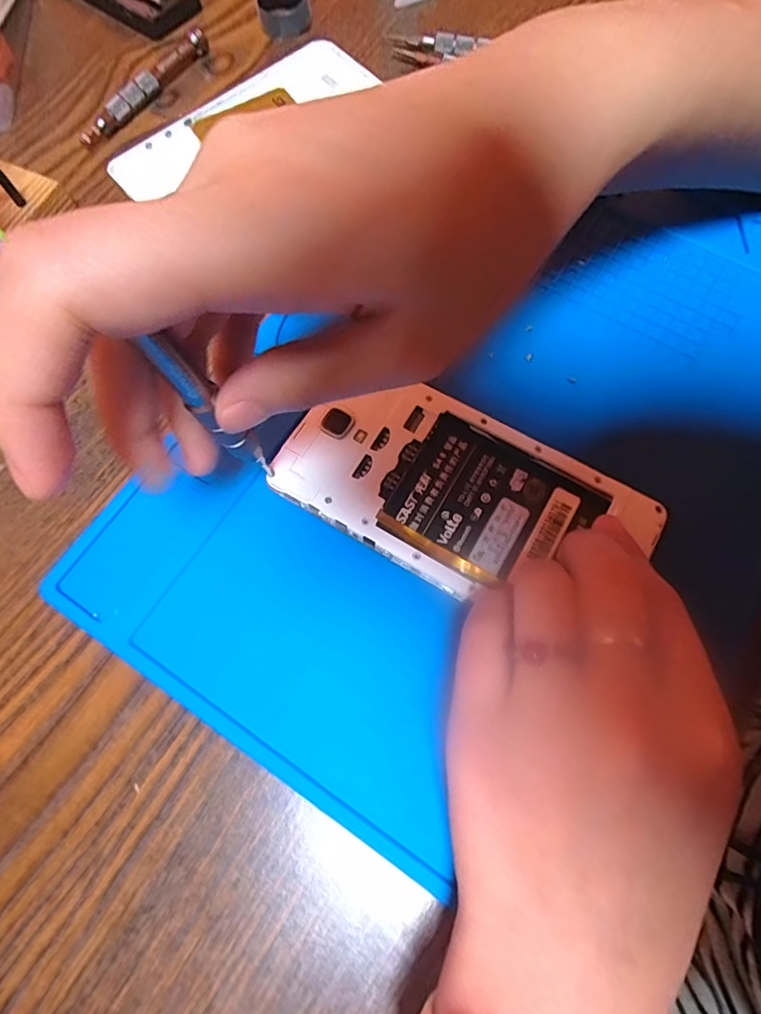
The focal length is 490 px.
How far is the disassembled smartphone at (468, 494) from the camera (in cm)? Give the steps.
Opposite edges: (340, 402), (649, 555)
Physical span parallel to the image plane ≈ 13.2 cm
Span in pixels = √((649 − 340)² + (555 − 402)²) = 345 px
Depth = focal length × physical span ÷ span in pixels = 490 × 13.2 ÷ 345 = 18.7 cm
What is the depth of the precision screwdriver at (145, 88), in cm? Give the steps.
Opposite edges: (81, 142), (205, 35)
Physical span parallel to the image plane ≈ 8.9 cm
Span in pixels = √((205 − 81)² + (142 − 35)²) = 164 px
Depth = focal length × physical span ÷ span in pixels = 490 × 8.9 ÷ 164 = 26.6 cm
